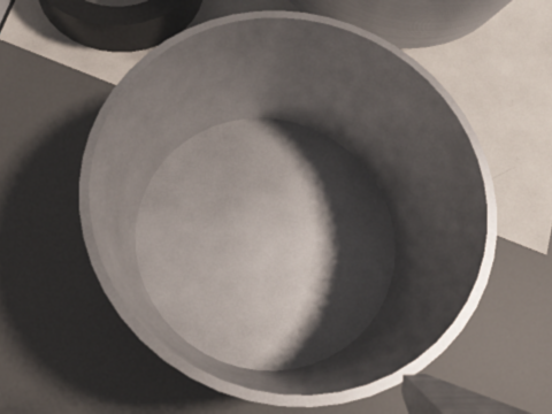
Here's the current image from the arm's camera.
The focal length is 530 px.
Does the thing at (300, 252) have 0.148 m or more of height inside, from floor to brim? No.
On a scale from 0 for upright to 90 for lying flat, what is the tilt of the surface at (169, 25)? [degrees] 0°.
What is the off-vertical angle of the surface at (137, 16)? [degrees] 89°.
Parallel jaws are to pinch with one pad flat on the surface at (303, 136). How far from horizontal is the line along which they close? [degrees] 90°.
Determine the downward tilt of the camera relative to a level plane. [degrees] 69°.
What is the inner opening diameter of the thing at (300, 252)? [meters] 0.156 m.
